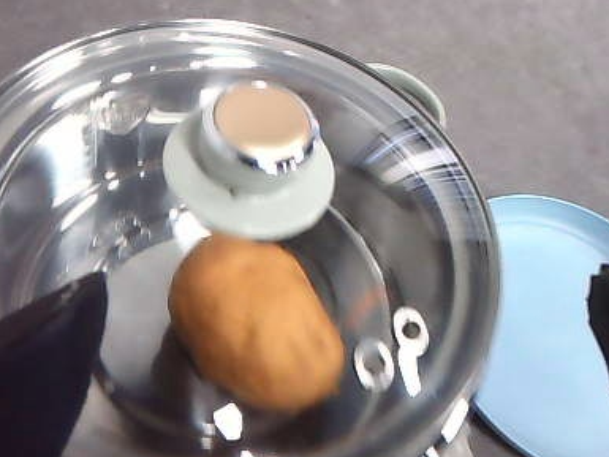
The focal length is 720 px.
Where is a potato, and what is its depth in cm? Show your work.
Position in the image: (257, 331)
Opposite edges: (204, 239), (300, 408)
Apparent size = sqrt((300 - 204)**2 + (408 - 239)**2) = 194 px
Real size ~ 9.1 cm
Depth = focal length * real size / apparent size = 720 * 9.1 / 194 = 33.8 cm
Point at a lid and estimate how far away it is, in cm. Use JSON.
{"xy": [52, 193], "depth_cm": 34.3}
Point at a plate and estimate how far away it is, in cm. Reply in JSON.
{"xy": [546, 397], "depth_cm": 44.3}
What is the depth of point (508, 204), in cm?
52.4
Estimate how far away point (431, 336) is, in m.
0.321
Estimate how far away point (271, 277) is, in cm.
33.6
